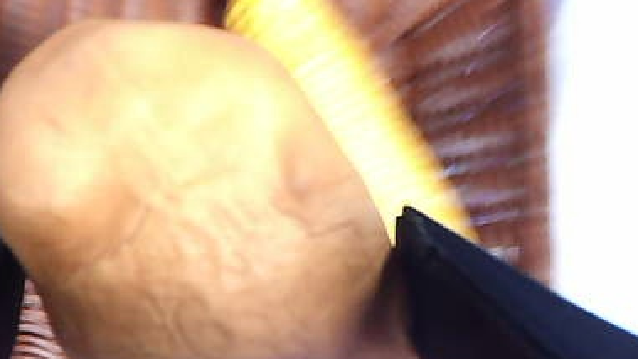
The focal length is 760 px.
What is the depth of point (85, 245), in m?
0.103
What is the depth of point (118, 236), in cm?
10.4
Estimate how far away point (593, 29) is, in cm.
41.9
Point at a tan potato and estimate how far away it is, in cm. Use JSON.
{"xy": [201, 228], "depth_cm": 10.5}
